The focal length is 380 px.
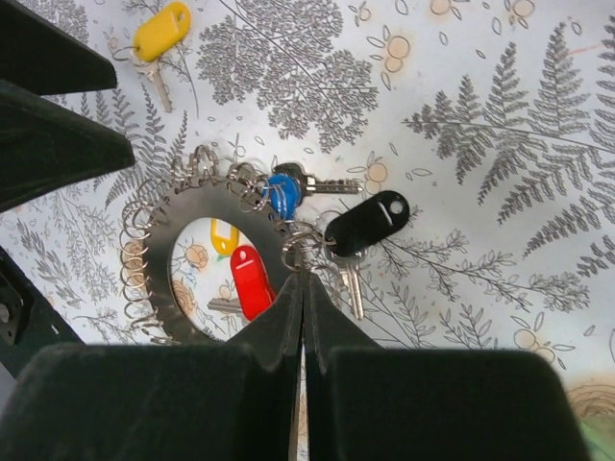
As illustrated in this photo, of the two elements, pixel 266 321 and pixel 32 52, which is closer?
pixel 266 321

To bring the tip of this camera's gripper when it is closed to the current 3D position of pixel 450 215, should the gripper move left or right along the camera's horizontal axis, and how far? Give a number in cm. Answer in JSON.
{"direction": "right", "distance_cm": 7.0}

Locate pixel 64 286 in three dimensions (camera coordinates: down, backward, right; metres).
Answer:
(0.047, -0.335, -0.218)

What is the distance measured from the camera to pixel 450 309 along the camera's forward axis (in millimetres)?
187

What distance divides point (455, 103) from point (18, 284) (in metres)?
0.42

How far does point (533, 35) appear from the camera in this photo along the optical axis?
0.508 feet

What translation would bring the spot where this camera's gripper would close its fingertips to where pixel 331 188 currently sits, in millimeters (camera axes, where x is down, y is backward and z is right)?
(-44, -56, 14)

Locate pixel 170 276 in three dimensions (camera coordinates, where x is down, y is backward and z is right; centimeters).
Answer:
(3.0, -27.1, -9.9)

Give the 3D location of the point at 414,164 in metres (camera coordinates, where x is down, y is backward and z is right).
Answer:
(-0.034, -0.184, 0.052)

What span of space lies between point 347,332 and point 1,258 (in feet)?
1.44

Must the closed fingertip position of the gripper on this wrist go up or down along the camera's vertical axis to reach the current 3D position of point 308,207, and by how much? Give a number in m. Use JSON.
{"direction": "up", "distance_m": 0.034}

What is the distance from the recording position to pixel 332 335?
0.280ft

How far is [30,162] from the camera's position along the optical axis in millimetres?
132

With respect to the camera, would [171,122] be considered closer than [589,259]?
No

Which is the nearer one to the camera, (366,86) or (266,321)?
(266,321)

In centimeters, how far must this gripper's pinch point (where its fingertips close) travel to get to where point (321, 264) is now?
6.5

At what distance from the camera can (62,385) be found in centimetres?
3.2

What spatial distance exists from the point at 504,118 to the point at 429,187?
43mm

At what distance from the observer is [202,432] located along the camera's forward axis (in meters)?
0.03

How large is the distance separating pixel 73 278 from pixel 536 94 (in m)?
0.36

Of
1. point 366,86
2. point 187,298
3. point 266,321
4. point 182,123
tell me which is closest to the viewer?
point 266,321

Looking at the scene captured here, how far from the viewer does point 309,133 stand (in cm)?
20.6

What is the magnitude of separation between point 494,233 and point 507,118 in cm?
5.1

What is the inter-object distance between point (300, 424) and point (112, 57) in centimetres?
28.7

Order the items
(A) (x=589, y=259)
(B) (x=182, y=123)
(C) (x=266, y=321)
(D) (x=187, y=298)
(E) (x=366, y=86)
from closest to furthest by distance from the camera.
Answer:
1. (C) (x=266, y=321)
2. (A) (x=589, y=259)
3. (E) (x=366, y=86)
4. (B) (x=182, y=123)
5. (D) (x=187, y=298)

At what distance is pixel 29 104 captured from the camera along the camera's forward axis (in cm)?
12.1

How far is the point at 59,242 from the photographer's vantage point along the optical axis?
1.080ft
